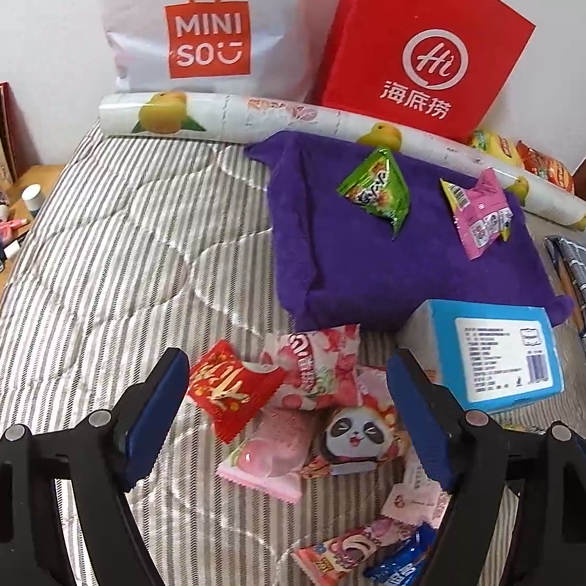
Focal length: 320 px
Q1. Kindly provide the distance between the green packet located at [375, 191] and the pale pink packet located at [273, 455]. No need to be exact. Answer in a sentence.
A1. The 3D distance between the green packet located at [375, 191] and the pale pink packet located at [273, 455] comes to 10 inches.

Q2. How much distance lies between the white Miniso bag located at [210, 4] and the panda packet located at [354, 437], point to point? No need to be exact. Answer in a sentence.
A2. The white Miniso bag located at [210, 4] and the panda packet located at [354, 437] are 15 inches apart.

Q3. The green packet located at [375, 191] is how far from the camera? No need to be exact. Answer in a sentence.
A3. The range from the camera to the green packet located at [375, 191] is 12 inches.

